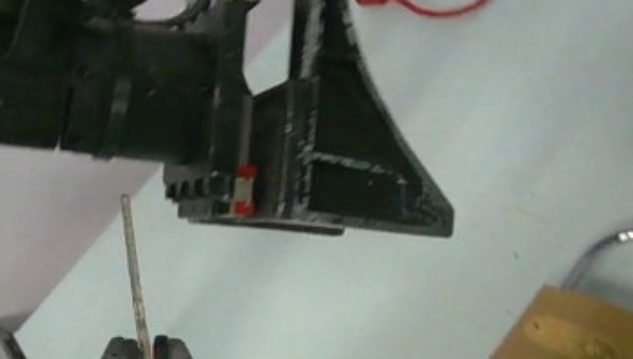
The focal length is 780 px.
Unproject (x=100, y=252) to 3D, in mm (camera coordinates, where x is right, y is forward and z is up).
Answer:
(-205, 719, -69)

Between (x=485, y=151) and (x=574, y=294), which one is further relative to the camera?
(x=485, y=151)

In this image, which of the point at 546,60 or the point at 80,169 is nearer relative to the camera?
the point at 546,60

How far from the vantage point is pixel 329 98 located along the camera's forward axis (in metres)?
0.30

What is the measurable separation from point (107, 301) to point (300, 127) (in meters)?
0.44

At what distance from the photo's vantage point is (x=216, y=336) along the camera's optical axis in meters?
0.56

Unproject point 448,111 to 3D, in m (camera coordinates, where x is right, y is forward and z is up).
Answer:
(0.087, 0.580, 0.045)

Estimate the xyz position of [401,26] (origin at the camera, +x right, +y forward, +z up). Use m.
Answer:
(0.064, 0.682, 0.123)

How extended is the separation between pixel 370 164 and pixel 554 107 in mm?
253

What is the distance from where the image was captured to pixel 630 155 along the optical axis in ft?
1.56

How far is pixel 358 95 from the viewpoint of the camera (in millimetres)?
308

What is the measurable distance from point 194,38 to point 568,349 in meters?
0.23

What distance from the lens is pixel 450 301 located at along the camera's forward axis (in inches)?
18.54

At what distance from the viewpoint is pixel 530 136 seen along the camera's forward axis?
0.52 meters

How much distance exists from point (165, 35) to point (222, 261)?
1.071 feet

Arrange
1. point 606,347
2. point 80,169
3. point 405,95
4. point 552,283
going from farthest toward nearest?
1. point 80,169
2. point 405,95
3. point 552,283
4. point 606,347

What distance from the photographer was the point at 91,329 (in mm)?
652

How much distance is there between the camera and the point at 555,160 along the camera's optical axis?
0.50 meters

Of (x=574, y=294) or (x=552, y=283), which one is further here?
(x=552, y=283)

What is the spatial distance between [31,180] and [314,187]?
0.54 metres

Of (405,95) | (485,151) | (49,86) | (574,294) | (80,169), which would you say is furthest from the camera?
(80,169)

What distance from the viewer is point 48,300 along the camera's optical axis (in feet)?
2.37

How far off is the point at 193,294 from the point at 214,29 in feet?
1.08
